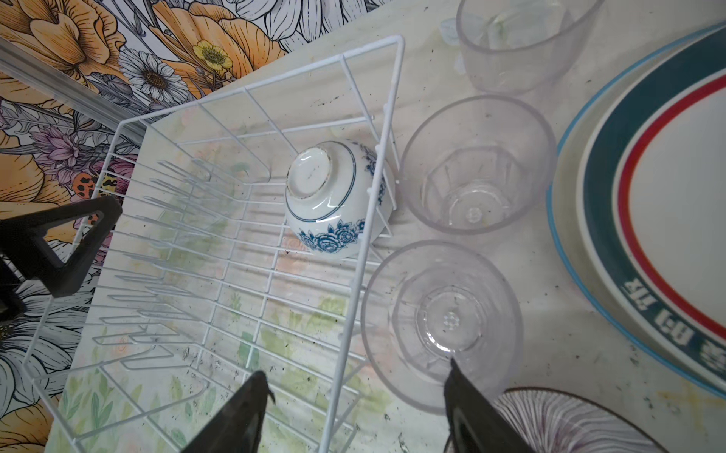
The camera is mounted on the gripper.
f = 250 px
Relative to the jaws, the side-to-side position of the teal-and-red-rimmed white plate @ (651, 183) is 17.8 cm right.
The gripper's vertical error to the teal-and-red-rimmed white plate, expressed in its own frame, is 4.8 cm up.
With the gripper as reference, the blue-and-white floral bowl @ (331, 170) sits to the left.
For the arm to point straight at the blue-and-white floral bowl, its up/down shift in the gripper's own frame is 4.1 cm up.
The distance from the camera to the blue-and-white floral bowl is 21.0 cm.
Along the gripper's pointing direction, the teal-and-red-rimmed white plate lies ahead of the fingertips by 8.6 cm.
